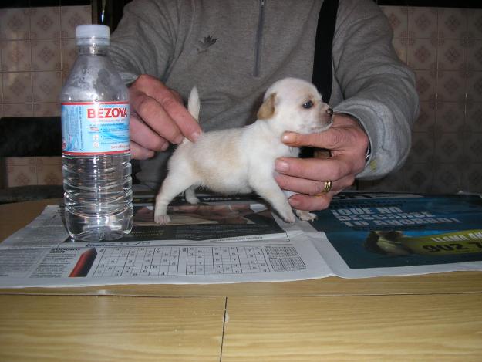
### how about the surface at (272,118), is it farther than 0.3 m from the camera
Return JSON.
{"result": true}

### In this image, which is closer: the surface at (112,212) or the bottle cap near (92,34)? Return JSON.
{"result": "bottle cap near (92,34)"}

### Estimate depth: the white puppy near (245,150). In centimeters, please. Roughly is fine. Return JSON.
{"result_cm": 64}

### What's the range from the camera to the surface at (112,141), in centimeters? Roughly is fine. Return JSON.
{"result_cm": 52}

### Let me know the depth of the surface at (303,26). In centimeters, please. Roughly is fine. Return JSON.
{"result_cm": 85}

